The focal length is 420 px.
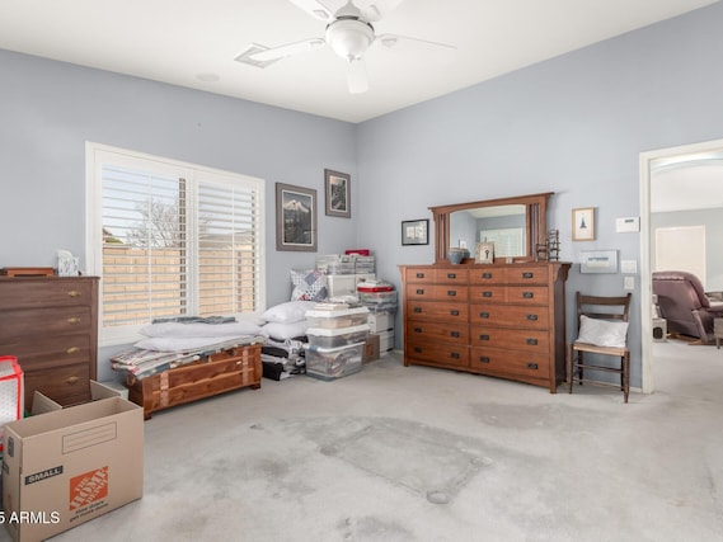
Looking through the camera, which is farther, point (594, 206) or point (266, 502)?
point (594, 206)

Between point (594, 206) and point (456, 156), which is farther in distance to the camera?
point (456, 156)

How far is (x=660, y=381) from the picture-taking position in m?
4.13

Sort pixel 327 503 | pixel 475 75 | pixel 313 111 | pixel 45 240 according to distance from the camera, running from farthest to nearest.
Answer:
1. pixel 313 111
2. pixel 475 75
3. pixel 45 240
4. pixel 327 503

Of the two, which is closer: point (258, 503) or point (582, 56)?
point (258, 503)

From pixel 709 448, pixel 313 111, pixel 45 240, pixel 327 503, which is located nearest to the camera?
pixel 327 503

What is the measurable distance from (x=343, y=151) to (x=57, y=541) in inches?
206

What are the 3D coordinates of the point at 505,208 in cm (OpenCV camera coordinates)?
(161, -70, 464)

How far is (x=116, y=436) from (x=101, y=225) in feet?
8.41

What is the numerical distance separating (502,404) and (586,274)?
163 cm

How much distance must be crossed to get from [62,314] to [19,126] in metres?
1.73

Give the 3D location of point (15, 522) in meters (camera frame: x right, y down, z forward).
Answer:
(-1.51, 1.10, 1.89)

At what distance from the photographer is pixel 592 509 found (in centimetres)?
202

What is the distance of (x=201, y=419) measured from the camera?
3.40 metres

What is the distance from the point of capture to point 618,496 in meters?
2.12

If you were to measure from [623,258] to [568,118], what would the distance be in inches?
59.7

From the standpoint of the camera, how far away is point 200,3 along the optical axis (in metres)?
3.18

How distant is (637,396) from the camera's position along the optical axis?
12.1 ft

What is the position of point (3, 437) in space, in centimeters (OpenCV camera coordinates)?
(-179, 83, 217)

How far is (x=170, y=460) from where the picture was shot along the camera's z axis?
2.68 metres

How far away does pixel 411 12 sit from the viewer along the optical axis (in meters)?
3.34

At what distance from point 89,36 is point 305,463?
3752 mm

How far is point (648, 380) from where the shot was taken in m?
3.78
